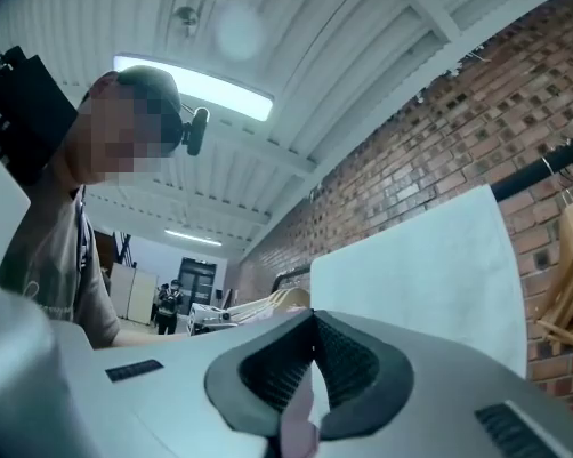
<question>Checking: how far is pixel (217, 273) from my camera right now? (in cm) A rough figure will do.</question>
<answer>490</answer>
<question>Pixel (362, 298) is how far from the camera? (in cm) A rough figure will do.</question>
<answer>27</answer>
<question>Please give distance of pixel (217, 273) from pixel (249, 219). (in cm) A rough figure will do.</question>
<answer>272</answer>
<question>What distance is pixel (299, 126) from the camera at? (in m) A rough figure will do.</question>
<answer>1.49</answer>
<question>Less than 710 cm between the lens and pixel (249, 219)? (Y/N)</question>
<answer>Y</answer>
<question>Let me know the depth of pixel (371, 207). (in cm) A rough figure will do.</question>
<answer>85</answer>
